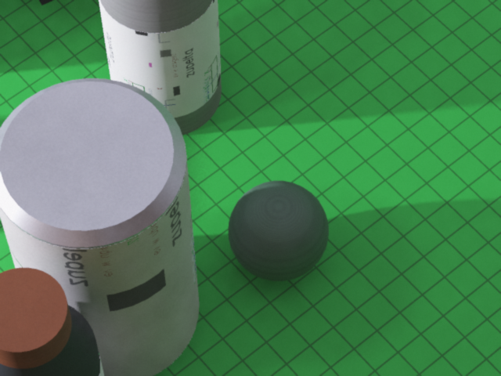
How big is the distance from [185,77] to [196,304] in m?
0.09

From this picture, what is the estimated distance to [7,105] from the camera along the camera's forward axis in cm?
68.9

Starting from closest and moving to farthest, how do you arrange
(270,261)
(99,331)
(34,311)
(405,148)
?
(34,311)
(99,331)
(270,261)
(405,148)

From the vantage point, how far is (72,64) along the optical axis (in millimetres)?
699

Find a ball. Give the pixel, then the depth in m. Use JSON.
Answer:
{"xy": [278, 230], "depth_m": 0.614}

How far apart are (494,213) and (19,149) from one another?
21.8cm

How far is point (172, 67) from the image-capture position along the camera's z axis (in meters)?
0.64

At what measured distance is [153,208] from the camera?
524 mm

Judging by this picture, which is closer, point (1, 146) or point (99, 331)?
point (1, 146)

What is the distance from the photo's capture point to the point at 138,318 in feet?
1.88

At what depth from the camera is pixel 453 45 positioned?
702 mm

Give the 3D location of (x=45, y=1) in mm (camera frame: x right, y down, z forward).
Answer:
(-91, -83, 713)

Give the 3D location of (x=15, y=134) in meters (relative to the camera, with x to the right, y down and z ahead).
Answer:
(-0.079, -0.018, 0.537)

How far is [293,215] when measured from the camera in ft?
2.02

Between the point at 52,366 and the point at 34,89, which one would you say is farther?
the point at 34,89

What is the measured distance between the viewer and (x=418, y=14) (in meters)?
0.71

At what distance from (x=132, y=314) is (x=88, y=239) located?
0.06 m

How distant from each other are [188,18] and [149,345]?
125 millimetres
